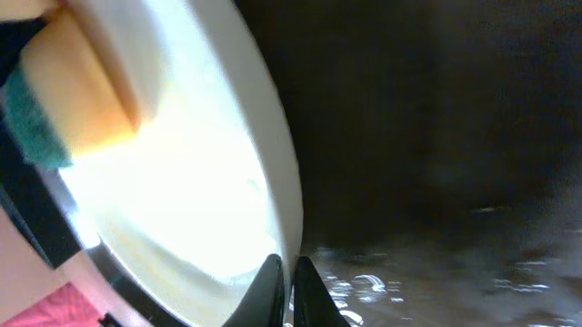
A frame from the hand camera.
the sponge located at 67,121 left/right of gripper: Left.
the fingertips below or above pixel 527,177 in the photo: Below.
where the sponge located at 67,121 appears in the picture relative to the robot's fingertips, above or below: Above.
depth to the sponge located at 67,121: 5 in.
